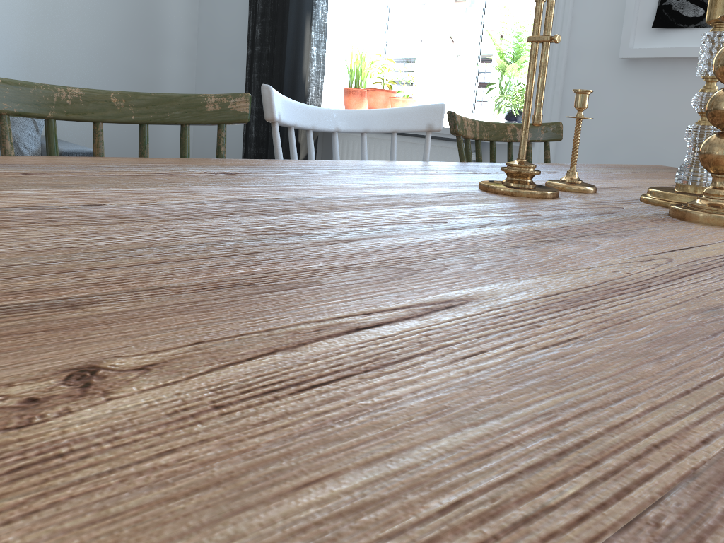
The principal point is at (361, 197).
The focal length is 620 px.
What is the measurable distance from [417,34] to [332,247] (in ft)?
11.3

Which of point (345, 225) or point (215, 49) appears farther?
point (215, 49)

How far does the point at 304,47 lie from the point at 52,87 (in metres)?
2.76

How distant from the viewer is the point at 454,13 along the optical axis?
3489 millimetres

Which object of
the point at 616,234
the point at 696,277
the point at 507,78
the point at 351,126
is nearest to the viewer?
the point at 696,277

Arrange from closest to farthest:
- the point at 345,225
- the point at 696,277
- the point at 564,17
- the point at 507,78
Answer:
the point at 696,277, the point at 345,225, the point at 564,17, the point at 507,78

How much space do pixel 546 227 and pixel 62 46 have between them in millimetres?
4355

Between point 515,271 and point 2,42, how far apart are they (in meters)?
4.43

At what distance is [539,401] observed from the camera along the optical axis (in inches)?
8.6

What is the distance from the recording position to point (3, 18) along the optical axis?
3968 mm

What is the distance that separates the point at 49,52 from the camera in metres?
4.17

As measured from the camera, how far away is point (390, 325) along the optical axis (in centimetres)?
29

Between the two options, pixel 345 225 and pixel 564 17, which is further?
pixel 564 17

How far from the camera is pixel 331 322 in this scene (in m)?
0.29

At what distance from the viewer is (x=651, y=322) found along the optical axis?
12.7 inches

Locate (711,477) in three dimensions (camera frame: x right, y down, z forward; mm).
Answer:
(99, 80, 177)

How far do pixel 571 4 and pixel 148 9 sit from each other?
10.7 ft

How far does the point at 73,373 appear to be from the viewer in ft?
0.70

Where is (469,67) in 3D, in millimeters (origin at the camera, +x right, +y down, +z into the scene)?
(589, -708, 3398)

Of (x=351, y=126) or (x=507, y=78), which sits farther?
(x=507, y=78)

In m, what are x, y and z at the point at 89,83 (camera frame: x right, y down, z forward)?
(-1.91, -0.80, 4.36)

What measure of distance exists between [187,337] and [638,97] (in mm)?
2273

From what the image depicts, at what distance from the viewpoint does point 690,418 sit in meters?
0.21
